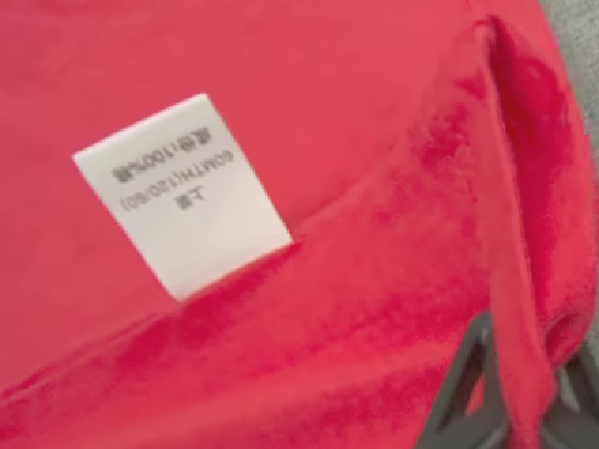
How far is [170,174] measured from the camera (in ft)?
0.456

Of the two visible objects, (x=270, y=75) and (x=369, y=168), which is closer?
(x=369, y=168)

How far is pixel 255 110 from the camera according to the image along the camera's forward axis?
0.641 feet

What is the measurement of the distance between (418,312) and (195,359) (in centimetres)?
5.5

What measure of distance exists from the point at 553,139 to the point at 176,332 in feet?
0.310

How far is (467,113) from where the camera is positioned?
13.8 centimetres

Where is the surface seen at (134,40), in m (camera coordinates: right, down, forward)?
(-0.051, -0.059, 0.243)

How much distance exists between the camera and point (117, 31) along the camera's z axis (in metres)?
0.250

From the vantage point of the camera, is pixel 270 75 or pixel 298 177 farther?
pixel 270 75

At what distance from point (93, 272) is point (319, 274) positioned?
0.262 feet

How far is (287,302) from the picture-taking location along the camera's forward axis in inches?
5.83

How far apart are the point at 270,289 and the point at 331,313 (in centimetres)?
1.5

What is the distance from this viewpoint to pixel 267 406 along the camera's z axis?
14.2 cm

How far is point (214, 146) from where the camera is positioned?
13.4cm

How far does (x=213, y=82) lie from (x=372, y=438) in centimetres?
12.1

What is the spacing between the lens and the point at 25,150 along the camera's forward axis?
0.808 feet

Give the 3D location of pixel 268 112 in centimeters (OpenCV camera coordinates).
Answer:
(-0.7, -3.0, 19.3)

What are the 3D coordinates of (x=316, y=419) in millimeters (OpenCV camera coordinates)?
(3, 39, 137)

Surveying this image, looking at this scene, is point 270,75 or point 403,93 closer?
point 403,93

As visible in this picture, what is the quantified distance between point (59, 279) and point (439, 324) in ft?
0.388

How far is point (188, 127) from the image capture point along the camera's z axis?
0.134 metres
